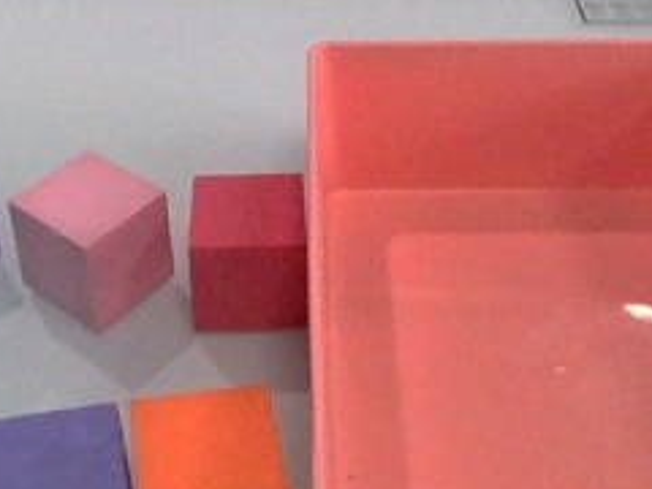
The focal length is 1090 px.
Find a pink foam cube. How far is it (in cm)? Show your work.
Location: (88, 226)
Endpoints: (47, 177), (144, 298)
Apparent size = sqrt((144 - 47)^2 + (298 - 177)^2) = 155 px
Actual size: about 8.4 cm
Depth = focal length * actual size / apparent size = 1090 * 8.4 / 155 = 59.1 cm
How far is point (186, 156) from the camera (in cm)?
71.4
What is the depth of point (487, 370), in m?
0.545
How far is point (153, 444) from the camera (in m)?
0.438
